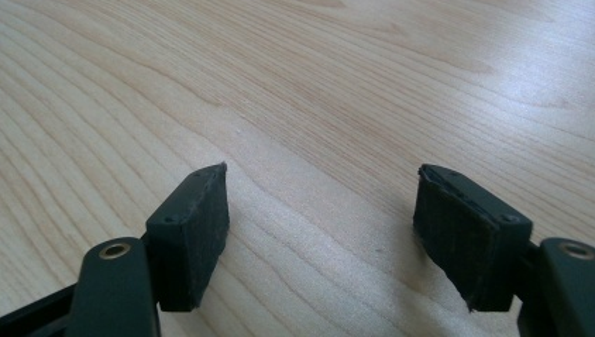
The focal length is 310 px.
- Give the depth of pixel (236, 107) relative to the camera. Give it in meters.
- About 0.134 m.
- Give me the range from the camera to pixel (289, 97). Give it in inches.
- About 5.4 in.
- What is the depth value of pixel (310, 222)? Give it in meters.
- About 0.108 m.
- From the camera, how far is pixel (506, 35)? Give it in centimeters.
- About 15.7 cm.
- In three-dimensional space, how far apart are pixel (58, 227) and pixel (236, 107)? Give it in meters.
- About 0.079 m.
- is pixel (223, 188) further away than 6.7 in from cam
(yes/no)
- No.
